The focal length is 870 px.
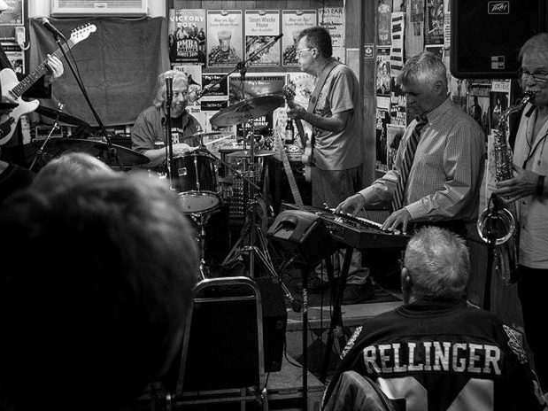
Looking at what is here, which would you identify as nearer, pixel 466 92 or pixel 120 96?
pixel 466 92

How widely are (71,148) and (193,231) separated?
18.8ft

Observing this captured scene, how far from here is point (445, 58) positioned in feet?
19.8

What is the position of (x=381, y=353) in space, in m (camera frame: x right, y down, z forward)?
(0.31, 0.43, 2.52)

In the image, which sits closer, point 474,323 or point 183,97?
point 474,323

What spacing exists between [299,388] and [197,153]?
8.07 feet

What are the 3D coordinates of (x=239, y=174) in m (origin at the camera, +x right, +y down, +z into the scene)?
(-0.26, -0.23, 6.58)

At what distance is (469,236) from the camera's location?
5868 mm

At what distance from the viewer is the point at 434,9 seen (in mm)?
6209

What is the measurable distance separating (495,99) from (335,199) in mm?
1627

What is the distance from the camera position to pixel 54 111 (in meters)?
6.68

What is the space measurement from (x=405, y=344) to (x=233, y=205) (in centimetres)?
529

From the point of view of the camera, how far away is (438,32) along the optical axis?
242 inches

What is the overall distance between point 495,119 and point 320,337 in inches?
69.6

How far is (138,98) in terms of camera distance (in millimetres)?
8625

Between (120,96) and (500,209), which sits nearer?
(500,209)

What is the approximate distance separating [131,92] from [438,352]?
6576 mm

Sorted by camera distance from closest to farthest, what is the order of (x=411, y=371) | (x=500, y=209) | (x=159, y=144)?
(x=411, y=371)
(x=500, y=209)
(x=159, y=144)

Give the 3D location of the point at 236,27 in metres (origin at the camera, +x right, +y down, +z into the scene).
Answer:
(-0.37, -1.80, 8.77)

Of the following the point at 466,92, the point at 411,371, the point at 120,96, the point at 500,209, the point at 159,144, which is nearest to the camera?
the point at 411,371

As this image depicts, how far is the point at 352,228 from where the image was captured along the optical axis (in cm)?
425

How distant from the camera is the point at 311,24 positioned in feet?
29.0

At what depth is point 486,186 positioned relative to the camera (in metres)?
5.53
